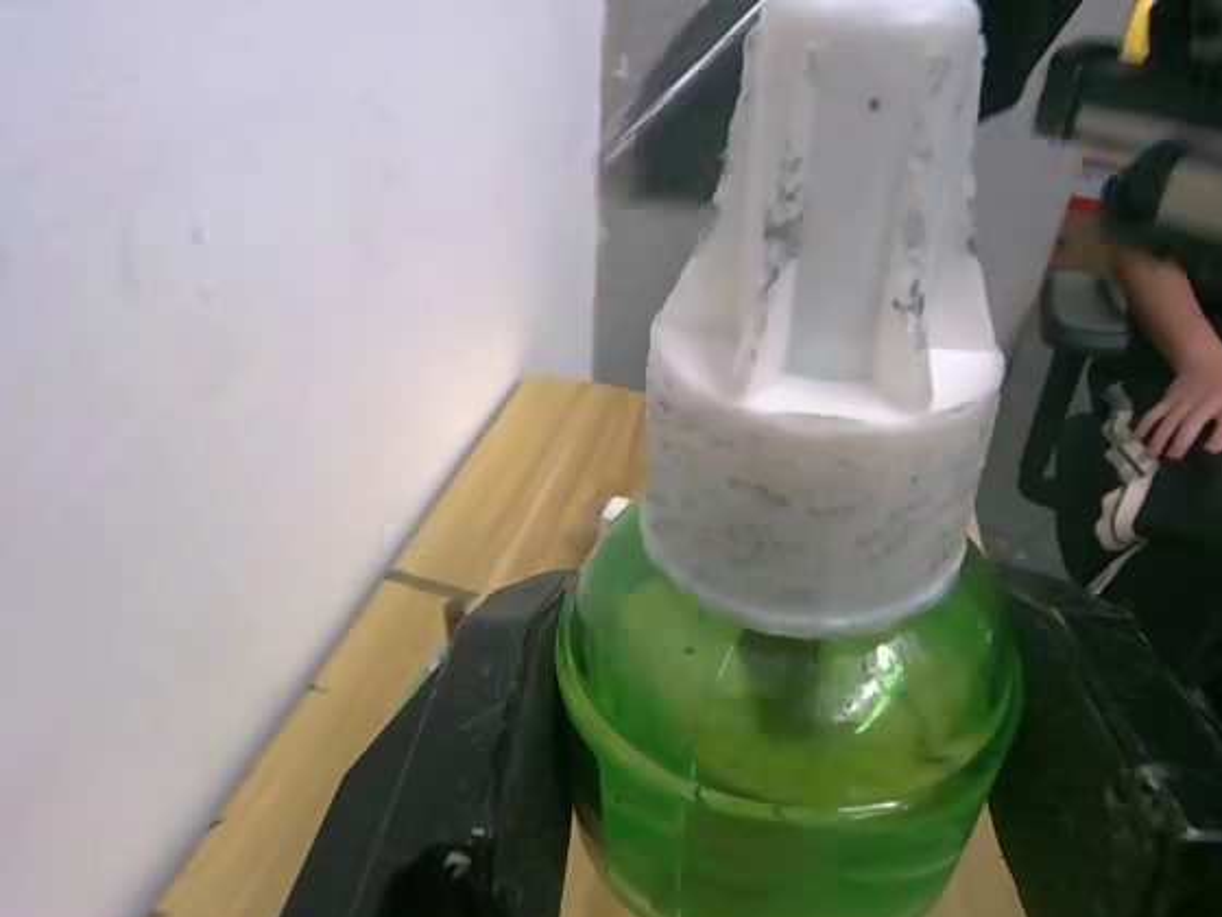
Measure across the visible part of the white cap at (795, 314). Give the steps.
Real size: about 2.2 cm
Edges: (664, 308), (989, 323)
Apparent size = sqrt((989 - 664)^2 + (323 - 308)^2) = 325 px
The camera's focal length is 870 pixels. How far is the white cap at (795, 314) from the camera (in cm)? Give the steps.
Distance from the camera = focal length * real size / apparent size = 870 * 2.2 / 325 = 5.9 cm
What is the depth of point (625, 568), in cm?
7.0
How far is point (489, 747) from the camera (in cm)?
6.2
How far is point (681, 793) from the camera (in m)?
0.07
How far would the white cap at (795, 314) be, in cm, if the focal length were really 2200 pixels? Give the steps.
Distance from the camera = focal length * real size / apparent size = 2200 * 2.2 / 325 = 14.9 cm
